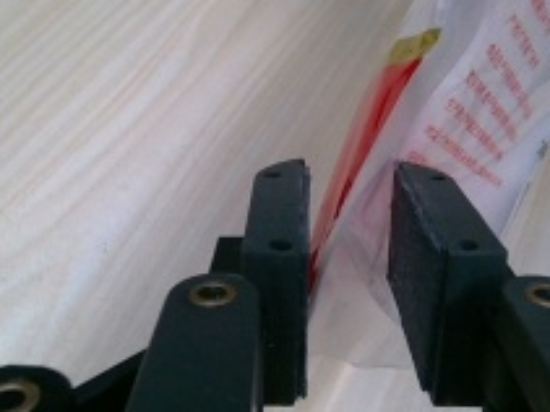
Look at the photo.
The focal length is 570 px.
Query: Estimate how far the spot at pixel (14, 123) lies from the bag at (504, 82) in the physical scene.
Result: approx. 206 mm
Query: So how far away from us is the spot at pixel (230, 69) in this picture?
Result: approx. 279 mm
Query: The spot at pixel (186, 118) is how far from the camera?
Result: approx. 261 mm
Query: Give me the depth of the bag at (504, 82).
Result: approx. 119 mm
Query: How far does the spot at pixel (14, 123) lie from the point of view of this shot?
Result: approx. 249 mm
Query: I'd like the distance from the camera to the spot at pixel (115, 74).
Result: approx. 269 mm
